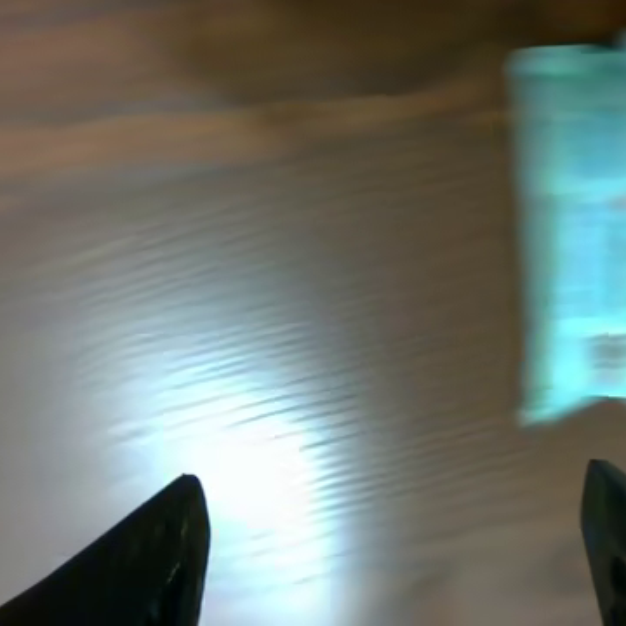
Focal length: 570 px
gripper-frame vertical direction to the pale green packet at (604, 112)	Up.
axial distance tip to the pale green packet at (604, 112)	10.9 cm.
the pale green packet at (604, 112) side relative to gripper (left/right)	Right.
